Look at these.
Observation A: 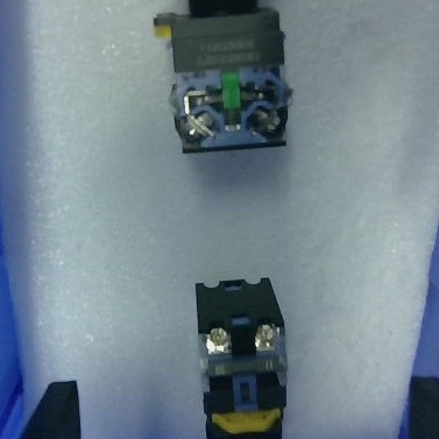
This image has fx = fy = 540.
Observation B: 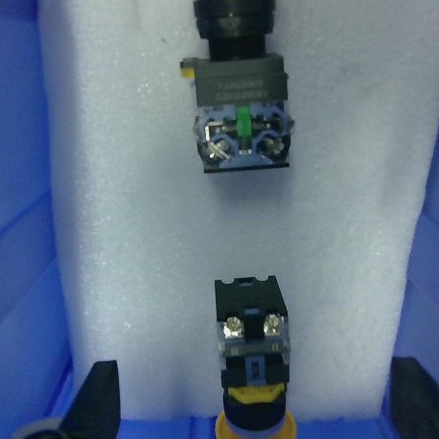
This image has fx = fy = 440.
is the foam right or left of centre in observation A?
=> left
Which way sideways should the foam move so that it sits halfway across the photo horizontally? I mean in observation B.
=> right
